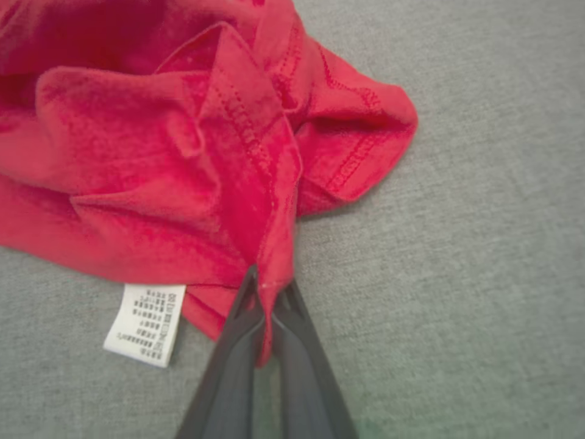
the white care label near <145, 324> vs the surface at <537, 43> farther ... The surface at <537, 43>.
lens-to-red cloth near <164, 153> distance ... 10.1 cm.
the surface at <359, 195> depth estimate ... 10.6 cm.
Distance (the red cloth near <164, 153>, the white care label near <145, 324>) ... 5.8 cm.
the surface at <546, 290> → the surface at <326, 274> length ... 6.2 cm.
d(the surface at <429, 240>, the surface at <537, 43>) ... 11.3 cm.
camera-to-surface at <429, 240> distance ... 10.1 cm.
